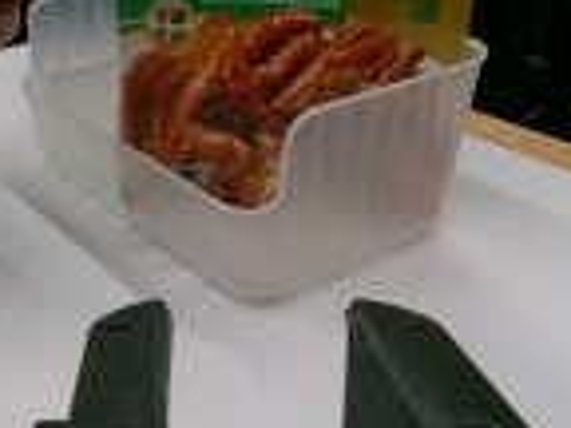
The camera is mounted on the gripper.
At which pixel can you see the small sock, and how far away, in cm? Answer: I can't spot any small sock.
